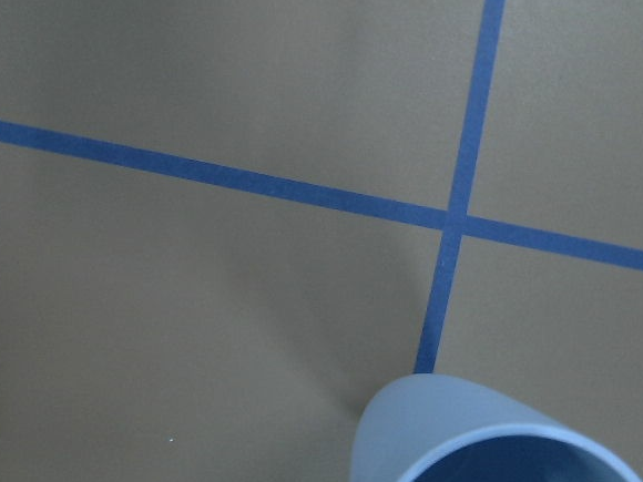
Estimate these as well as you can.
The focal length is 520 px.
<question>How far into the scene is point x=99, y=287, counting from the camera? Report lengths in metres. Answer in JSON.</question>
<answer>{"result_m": 0.250}</answer>
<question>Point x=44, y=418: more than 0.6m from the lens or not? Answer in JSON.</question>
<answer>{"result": false}</answer>
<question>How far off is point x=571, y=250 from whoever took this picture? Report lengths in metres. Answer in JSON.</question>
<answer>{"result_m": 0.261}</answer>
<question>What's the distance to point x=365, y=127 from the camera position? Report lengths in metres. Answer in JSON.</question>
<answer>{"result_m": 0.253}</answer>
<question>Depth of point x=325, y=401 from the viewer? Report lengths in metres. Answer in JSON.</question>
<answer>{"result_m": 0.257}</answer>
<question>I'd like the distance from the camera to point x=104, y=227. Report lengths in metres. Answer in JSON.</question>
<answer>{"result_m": 0.249}</answer>
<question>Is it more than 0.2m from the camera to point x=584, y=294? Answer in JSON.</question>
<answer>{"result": true}</answer>
